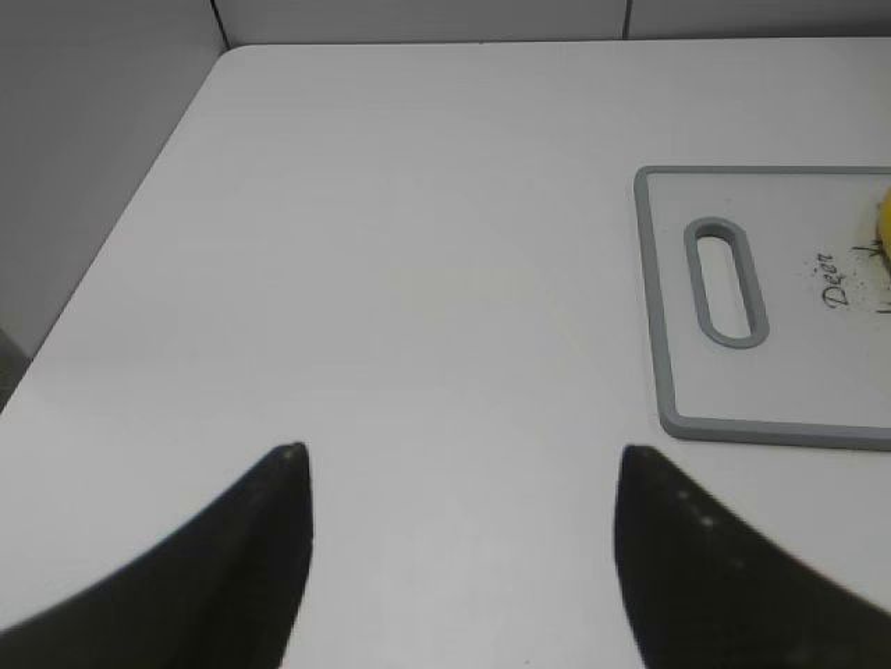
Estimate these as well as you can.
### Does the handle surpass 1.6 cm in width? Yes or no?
Yes.

